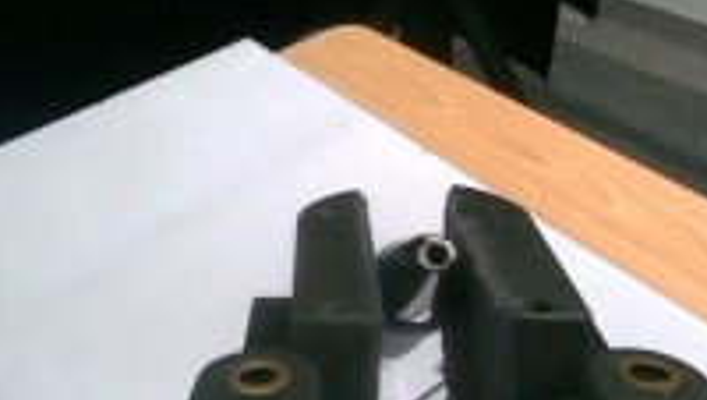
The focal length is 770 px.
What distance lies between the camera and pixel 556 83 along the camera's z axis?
67.76 inches

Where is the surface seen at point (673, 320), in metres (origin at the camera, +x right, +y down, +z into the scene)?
(0.144, 0.054, 0.348)

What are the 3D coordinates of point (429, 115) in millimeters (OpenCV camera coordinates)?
(52, -58, 528)

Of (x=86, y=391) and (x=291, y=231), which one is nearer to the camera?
(x=86, y=391)

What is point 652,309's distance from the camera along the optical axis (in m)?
0.354

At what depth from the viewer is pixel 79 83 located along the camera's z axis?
3.271 feet

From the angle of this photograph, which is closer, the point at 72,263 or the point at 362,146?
the point at 72,263

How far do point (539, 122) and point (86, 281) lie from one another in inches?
11.93

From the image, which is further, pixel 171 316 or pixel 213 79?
pixel 213 79

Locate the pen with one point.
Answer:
(411, 277)

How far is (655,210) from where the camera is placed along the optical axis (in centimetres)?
43.7

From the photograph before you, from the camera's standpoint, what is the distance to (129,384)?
0.344 metres

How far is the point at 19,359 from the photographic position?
0.360 metres

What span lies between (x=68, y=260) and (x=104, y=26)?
25.70 inches

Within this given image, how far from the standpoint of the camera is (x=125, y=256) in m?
0.411

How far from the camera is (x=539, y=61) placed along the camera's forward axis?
144.0 centimetres

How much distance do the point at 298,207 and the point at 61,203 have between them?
0.466 feet

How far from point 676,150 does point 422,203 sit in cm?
123.6
